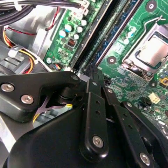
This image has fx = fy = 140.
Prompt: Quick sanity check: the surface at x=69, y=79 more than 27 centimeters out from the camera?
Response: no

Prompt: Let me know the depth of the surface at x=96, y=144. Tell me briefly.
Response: I'd say 6.4 centimeters.

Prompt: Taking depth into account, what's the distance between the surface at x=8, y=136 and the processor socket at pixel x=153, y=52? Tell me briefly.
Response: Somewhere around 17.6 centimeters.

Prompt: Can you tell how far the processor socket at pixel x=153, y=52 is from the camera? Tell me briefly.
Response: I'd say 17.4 centimeters.

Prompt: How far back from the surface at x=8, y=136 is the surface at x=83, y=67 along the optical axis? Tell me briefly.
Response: By about 12.3 centimeters.

